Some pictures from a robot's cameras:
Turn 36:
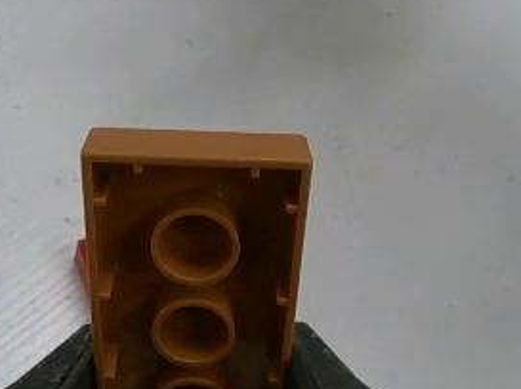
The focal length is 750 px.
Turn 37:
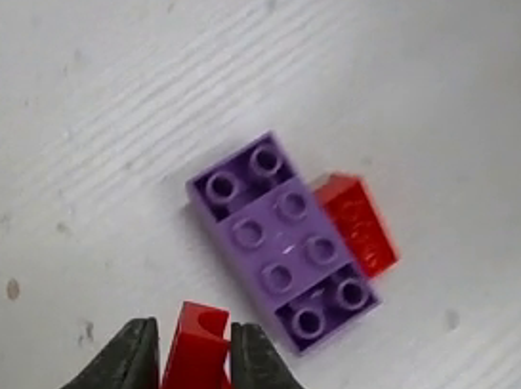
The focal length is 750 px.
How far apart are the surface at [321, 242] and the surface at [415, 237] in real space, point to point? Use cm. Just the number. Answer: 4.2
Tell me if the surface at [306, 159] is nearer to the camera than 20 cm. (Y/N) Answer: N
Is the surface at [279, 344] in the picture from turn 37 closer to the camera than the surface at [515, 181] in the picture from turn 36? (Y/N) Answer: Y
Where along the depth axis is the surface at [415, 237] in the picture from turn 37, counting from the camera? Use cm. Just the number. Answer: 25.5
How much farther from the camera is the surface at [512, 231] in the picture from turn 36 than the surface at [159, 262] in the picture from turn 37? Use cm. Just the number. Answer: 17.1
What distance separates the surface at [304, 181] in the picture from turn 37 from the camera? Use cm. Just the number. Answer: 25.2
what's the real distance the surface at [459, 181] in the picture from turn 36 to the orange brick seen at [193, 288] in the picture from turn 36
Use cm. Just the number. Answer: 31.9
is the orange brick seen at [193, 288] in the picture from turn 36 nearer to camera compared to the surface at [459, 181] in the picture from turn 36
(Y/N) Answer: Y
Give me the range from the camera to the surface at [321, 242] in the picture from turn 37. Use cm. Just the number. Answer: 22.9
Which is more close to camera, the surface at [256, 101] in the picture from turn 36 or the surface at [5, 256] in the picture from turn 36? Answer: surface at [5, 256] in the picture from turn 36
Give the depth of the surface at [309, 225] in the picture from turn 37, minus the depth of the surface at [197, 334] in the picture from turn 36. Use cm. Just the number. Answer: 10.6
